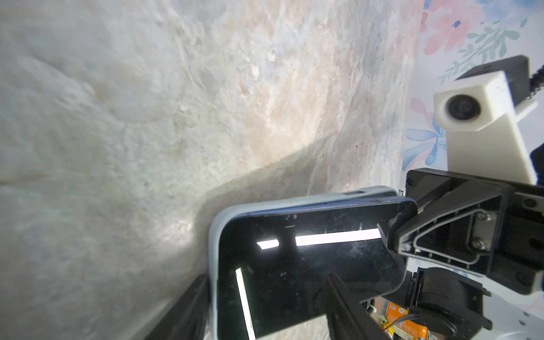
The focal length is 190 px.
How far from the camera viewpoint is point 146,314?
78 mm

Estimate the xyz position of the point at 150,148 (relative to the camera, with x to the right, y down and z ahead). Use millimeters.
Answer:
(-43, -9, 70)

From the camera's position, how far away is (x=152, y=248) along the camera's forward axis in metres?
0.076

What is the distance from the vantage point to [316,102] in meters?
0.150

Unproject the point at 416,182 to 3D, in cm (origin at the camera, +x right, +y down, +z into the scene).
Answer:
(14.5, 0.7, 18.4)

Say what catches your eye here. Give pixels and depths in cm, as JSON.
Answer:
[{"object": "phone", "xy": [309, 265], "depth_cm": 11.1}]

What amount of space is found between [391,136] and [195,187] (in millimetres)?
398

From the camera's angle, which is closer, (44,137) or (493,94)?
(44,137)

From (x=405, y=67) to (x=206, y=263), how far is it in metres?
0.450

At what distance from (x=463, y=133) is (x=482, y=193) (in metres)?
0.049

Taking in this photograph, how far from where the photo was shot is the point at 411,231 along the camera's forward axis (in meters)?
0.131

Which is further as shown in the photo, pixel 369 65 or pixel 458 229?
pixel 369 65

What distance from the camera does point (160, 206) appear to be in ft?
0.250

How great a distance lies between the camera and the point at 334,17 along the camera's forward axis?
0.491 ft

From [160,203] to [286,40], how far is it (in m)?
0.109

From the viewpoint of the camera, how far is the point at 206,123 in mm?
85

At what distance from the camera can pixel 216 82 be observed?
0.281ft

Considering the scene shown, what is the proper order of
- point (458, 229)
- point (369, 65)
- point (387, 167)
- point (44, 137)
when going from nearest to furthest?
point (44, 137) < point (458, 229) < point (369, 65) < point (387, 167)
